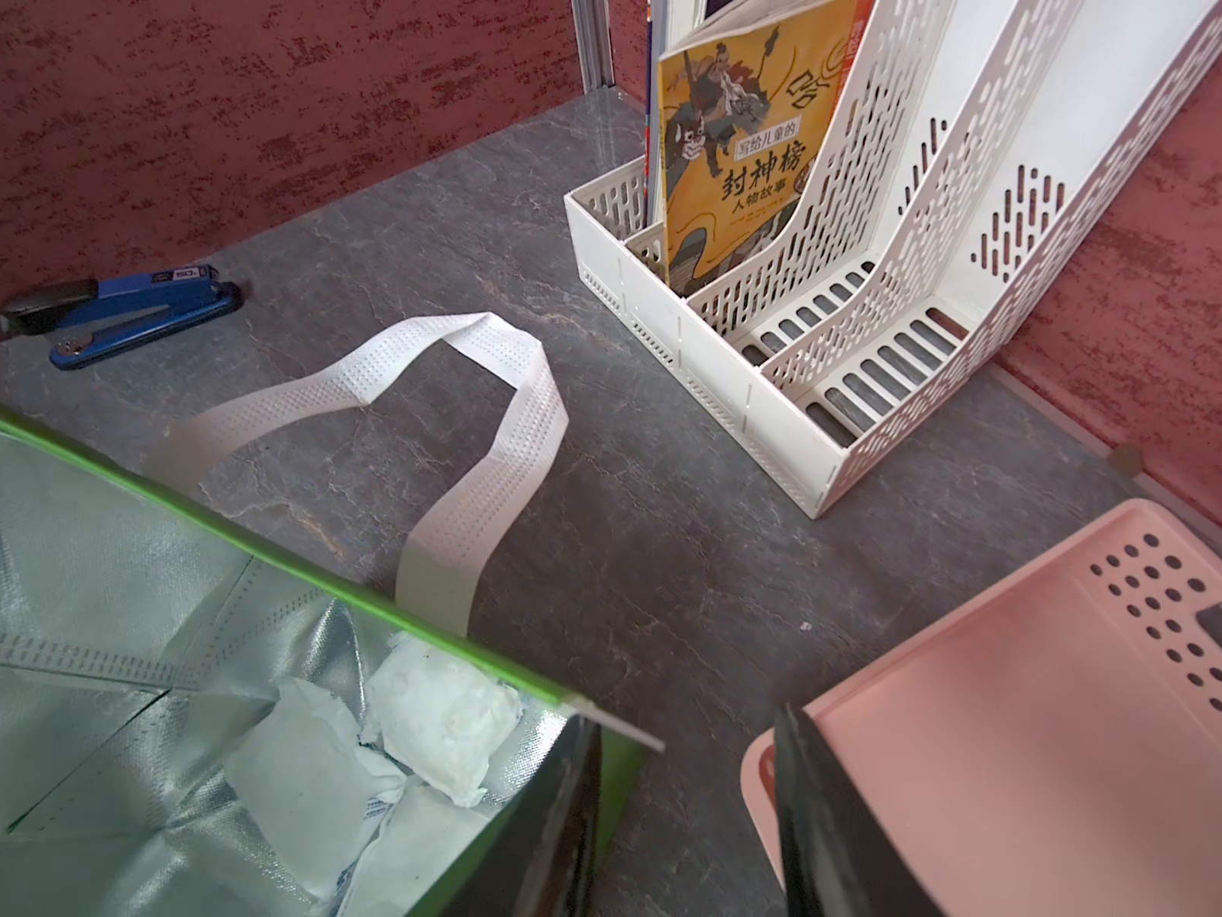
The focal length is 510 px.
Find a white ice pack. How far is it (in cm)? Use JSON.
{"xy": [441, 714], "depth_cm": 29.7}
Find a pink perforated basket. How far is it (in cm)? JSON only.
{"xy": [1067, 714], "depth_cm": 32.5}
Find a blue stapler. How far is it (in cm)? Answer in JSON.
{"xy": [130, 309], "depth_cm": 46.8}
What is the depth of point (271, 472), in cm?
42.0
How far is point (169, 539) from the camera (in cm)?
24.5
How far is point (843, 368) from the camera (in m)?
0.461
